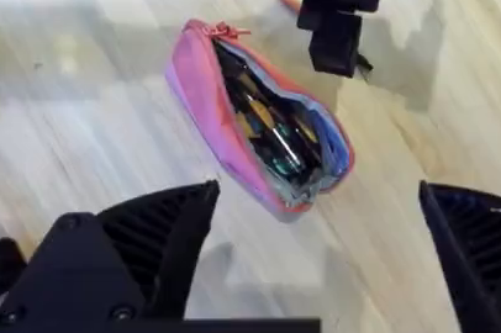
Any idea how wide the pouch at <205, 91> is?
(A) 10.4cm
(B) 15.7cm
A
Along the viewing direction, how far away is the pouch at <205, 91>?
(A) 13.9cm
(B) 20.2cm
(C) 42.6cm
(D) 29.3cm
C
